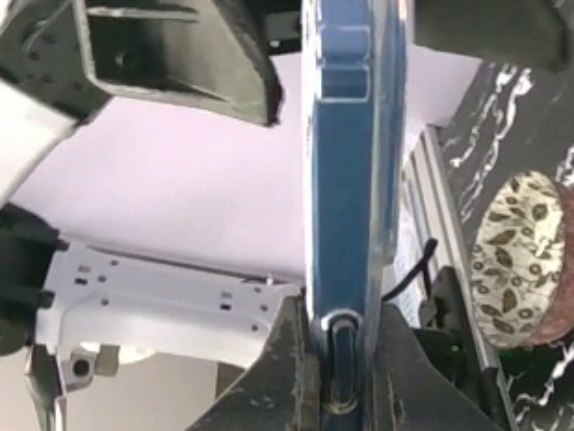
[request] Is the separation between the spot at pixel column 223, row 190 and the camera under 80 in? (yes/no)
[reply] Yes
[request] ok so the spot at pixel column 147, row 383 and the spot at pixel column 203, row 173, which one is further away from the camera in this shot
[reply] The spot at pixel column 147, row 383
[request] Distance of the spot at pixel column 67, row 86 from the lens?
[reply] Around 14.0 in
